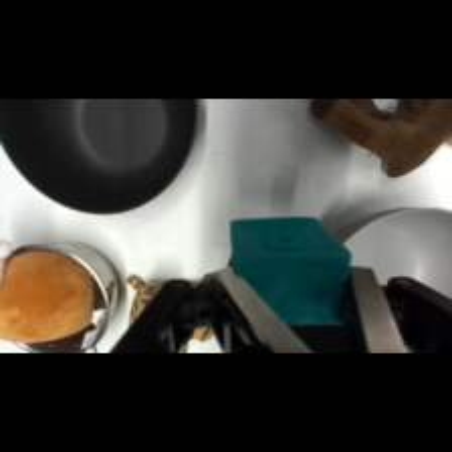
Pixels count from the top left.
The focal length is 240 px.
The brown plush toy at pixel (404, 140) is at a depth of 0.216 m.
